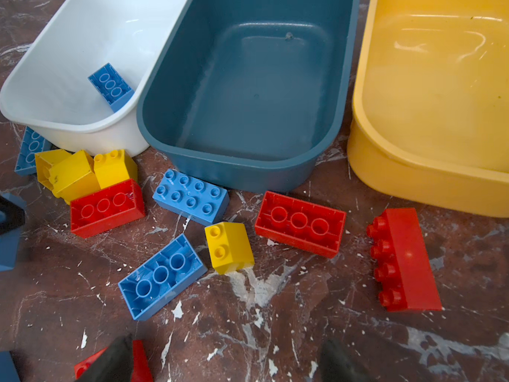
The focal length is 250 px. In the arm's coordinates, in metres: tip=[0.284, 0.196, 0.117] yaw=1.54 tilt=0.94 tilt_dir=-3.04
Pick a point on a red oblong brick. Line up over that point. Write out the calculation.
Red oblong brick: at (106, 209)
Where the gripper would land: (250, 345)
Gap right in the image ≈ -0.126 m
Gap up in the image ≈ 0.104 m
Image right, in the arm's axes = (cos(yaw), sin(yaw)) = (cos(1.54), sin(1.54)) = (0.031, 1.000)
Image up, in the arm's axes = (-sin(yaw), cos(yaw)) = (-1.000, 0.031)
Move = gap right × image right + gap up × image up = -0.126 × (0.031, 1.000) + 0.104 × (-1.000, 0.031) = (-0.108, -0.123) m
New position = tip + move = (0.284, 0.196) + (-0.108, -0.123) = (0.176, 0.073) m
Length of the move = √((-0.108)² + (-0.123)²) = 0.164 m
Already lined up (within 0.02 m)? 0.164 ≥ 0.02, so no
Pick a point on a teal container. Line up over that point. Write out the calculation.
Teal container: at (261, 96)
Where the gripper would land: (250, 345)
Gap right in the image ≈ 0.023 m
Gap up in the image ≈ 0.229 m
Image right, in the arm's axes = (cos(yaw), sin(yaw)) = (cos(1.54), sin(1.54)) = (0.031, 1.000)
Image up, in the arm's axes = (-sin(yaw), cos(yaw)) = (-1.000, 0.031)
Move = gap right × image right + gap up × image up = 0.023 × (0.031, 1.000) + 0.229 × (-1.000, 0.031) = (-0.228, 0.030) m
New position = tip + move = (0.284, 0.196) + (-0.228, 0.030) = (0.056, 0.226) m
Length of the move = √((-0.228)² + 0.030²) = 0.230 m
Already lined up (within 0.02 m)? 0.230 ≥ 0.02, so no
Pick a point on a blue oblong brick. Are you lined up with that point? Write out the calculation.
Blue oblong brick: at (190, 196)
Where the gripper would land: (250, 345)
Gap right in the image ≈ -0.047 m
Gap up in the image ≈ 0.111 m
Image right, in the arm's axes = (cos(yaw), sin(yaw)) = (cos(1.54), sin(1.54)) = (0.031, 1.000)
Image up, in the arm's axes = (-sin(yaw), cos(yaw)) = (-1.000, 0.031)
Move = gap right × image right + gap up × image up = -0.047 × (0.031, 1.000) + 0.111 × (-1.000, 0.031) = (-0.112, -0.044) m
New position = tip + move = (0.284, 0.196) + (-0.112, -0.044) = (0.172, 0.152) m
Length of the move = √((-0.112)² + (-0.044)²) = 0.120 m
Lined up (within 0.02 m)? 0.120 ≥ 0.02, so no
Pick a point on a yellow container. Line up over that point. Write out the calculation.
Yellow container: at (455, 96)
Where the gripper would land: (250, 345)
Gap right in the image ≈ 0.205 m
Gap up in the image ≈ 0.198 m
Image right, in the arm's axes = (cos(yaw), sin(yaw)) = (cos(1.54), sin(1.54)) = (0.031, 1.000)
Image up, in the arm's axes = (-sin(yaw), cos(yaw)) = (-1.000, 0.031)
Move = gap right × image right + gap up × image up = 0.205 × (0.031, 1.000) + 0.198 × (-1.000, 0.031) = (-0.192, 0.211) m
New position = tip + move = (0.284, 0.196) + (-0.192, 0.211) = (0.092, 0.407) m
Length of the move = √((-0.192)² + 0.211²) = 0.285 m
Already lined up (within 0.02 m)? 0.285 ≥ 0.02, so no
